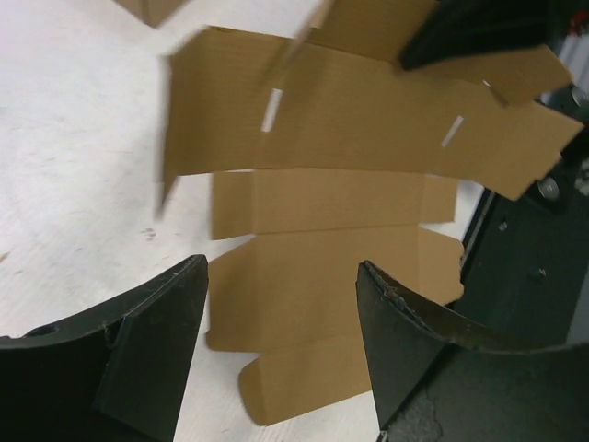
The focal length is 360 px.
[request] Estimate the camera's range to pixel x=472, y=186.
A. 41.3 centimetres
B. 8.7 centimetres
C. 18.9 centimetres
D. 90.0 centimetres
[reply] A
[request] Distance from camera to pixel x=249, y=301 minus distance to pixel x=443, y=315: what is it?
A. 136.8 centimetres
B. 37.4 centimetres
C. 71.5 centimetres
D. 19.5 centimetres
[reply] D
[request] Distance of pixel x=167, y=400 relative to pixel x=472, y=186?
A. 22.7 centimetres
B. 128.0 centimetres
C. 71.9 centimetres
D. 40.4 centimetres
[reply] D
[request] What's the distance to pixel x=167, y=400 from the camera position?
A. 49.3 centimetres
B. 22.8 centimetres
C. 10.6 centimetres
[reply] C
[request] What's the camera's distance to pixel x=392, y=283?
A. 11.3 centimetres
B. 24.7 centimetres
C. 16.7 centimetres
D. 7.7 centimetres
[reply] A
